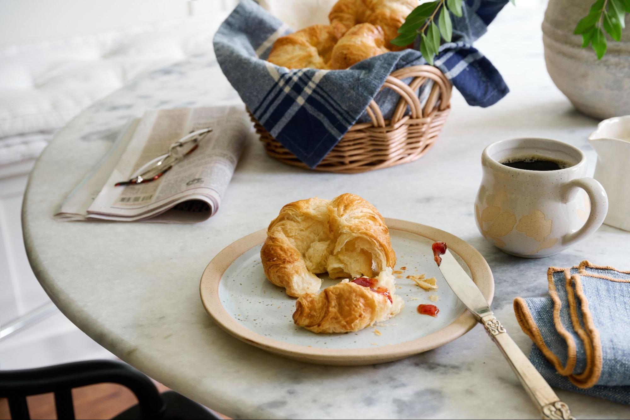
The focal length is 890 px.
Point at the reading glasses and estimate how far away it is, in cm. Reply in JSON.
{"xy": [167, 158], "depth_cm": 101.2}
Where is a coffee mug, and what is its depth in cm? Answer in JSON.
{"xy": [537, 196], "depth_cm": 75.6}
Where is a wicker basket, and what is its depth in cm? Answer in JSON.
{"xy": [384, 131], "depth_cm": 95.4}
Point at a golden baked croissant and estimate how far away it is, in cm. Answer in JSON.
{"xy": [326, 243], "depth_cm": 78.0}
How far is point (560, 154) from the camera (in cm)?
78.4
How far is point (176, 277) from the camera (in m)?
0.804
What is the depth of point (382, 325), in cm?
70.4
